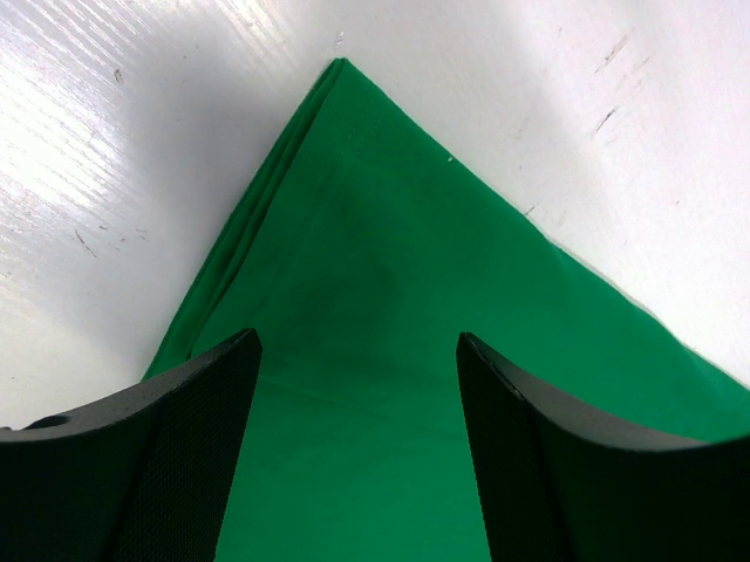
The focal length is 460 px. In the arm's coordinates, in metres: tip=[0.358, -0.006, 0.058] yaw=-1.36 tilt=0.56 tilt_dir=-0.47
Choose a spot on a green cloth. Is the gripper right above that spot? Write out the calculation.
Green cloth: at (363, 251)
Going straight down, the gripper lands at: (316, 277)
Gap right in the picture ≈ 0.020 m
Gap up in the picture ≈ 0.009 m
Picture right, in the arm's axes = (cos(yaw), sin(yaw)) = (cos(-1.36), sin(-1.36)) = (0.209, -0.978)
Picture up, in the arm's axes = (-sin(yaw), cos(yaw)) = (0.978, 0.209)
Move = gap right * picture right + gap up * picture up = 0.020 * (0.209, -0.978) + 0.009 * (0.978, 0.209) = (0.013, -0.018) m
New position = tip + move = (0.358, -0.006) + (0.013, -0.018) = (0.371, -0.024) m
Distance to move = sqrt(0.013^2 + (-0.018)^2) = 0.022 m
Lined up (within 0.02 m)? 0.022 >= 0.02, so no
